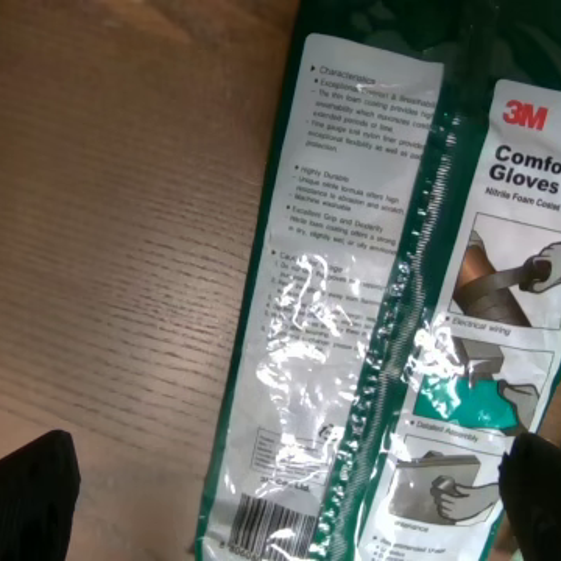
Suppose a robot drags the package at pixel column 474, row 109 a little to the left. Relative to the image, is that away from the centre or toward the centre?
toward the centre
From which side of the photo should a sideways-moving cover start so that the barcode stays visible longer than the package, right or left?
right
